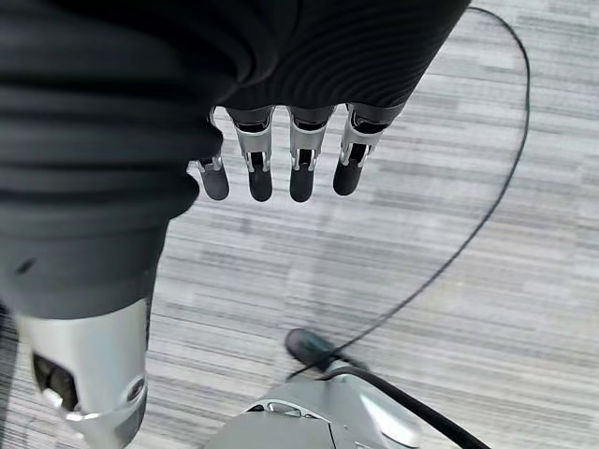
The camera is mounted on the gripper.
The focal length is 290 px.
1. From this vantage point, how far off is the surface at (458, 130), in metres?
Looks like 0.633 m.
2. depth of the surface at (546, 60)
Answer in metres.
The camera is 0.632 m from the surface at (546, 60).
3. Measure the surface at (522, 175) to the surface at (546, 60), straight line. Answer in metres.
It comes to 0.269 m.
4. in the picture how much farther away the surface at (293, 288) is than the surface at (305, 147)
Answer in metres.
Roughly 0.465 m.
5. Judging from the image, how far is the surface at (305, 147) from the surface at (293, 288), in metres?
About 0.491 m.
6. Measure the straight-line distance from the surface at (458, 130) to the surface at (397, 127). Answer in metres.
0.126 m or so.
7. How far back from the lens is the surface at (397, 127), in metres?
Maybe 0.644 m.
